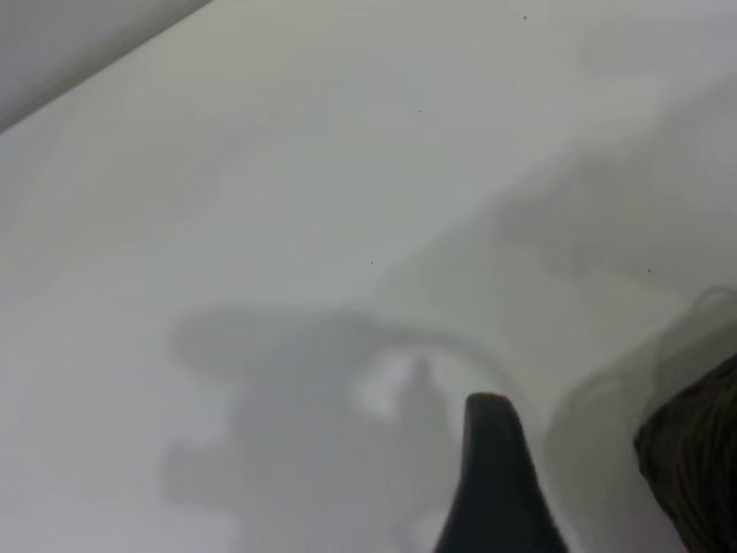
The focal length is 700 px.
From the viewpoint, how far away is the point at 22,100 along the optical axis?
0.382 m

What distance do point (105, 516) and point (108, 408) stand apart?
5.1 centimetres

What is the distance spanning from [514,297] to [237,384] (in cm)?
14.8

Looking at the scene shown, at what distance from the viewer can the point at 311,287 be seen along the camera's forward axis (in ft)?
1.185

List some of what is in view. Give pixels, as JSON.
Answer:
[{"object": "black basket", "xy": [697, 462]}]

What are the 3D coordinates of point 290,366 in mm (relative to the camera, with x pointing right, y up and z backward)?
(-43, -41, -355)

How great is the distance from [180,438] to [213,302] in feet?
0.225

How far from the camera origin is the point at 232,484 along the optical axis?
1.135ft

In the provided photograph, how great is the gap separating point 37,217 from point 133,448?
126 millimetres

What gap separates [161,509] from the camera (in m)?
0.342

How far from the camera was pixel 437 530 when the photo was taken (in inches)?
13.77

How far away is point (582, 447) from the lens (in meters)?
0.359

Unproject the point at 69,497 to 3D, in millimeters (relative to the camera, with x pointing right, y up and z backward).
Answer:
(-146, -101, -340)

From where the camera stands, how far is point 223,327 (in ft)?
1.167

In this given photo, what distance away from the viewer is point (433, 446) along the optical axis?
1.164 ft
